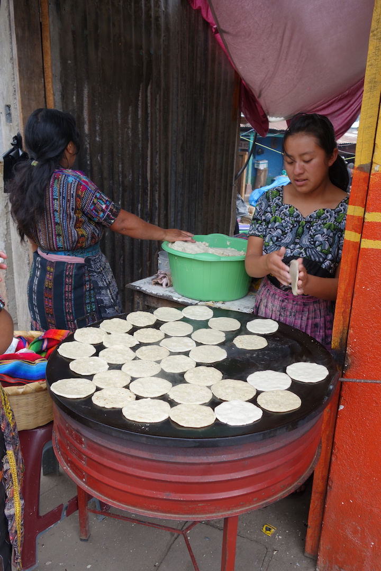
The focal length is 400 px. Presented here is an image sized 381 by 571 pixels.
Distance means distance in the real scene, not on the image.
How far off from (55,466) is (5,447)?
4.55ft

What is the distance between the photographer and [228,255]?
2500 millimetres

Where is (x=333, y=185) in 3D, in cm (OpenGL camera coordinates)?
(74, 52, -208)

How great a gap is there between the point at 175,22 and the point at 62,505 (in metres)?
4.24

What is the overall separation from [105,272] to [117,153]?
1.46 metres

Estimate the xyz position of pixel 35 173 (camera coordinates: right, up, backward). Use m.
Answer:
(-0.88, 0.64, -2.27)

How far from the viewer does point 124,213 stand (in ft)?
8.21

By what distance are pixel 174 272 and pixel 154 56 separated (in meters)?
2.46

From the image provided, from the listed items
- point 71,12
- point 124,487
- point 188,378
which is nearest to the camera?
point 124,487

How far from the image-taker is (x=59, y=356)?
164 cm

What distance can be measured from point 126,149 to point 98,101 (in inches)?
18.9

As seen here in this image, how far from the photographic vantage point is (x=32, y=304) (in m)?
2.64

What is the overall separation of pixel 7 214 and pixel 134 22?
79.5 inches

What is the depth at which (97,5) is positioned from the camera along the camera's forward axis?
3170 mm

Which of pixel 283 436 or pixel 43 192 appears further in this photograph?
pixel 43 192

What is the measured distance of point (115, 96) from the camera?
3494 millimetres

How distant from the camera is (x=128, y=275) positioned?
409cm

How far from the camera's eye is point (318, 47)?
3164mm

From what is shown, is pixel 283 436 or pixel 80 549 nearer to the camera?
pixel 283 436

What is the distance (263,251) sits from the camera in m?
2.20

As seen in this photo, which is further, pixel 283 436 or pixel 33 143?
pixel 33 143

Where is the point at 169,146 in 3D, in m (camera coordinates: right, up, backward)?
(-0.23, 1.46, -4.21)

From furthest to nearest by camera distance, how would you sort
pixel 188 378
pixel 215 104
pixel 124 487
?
pixel 215 104
pixel 188 378
pixel 124 487
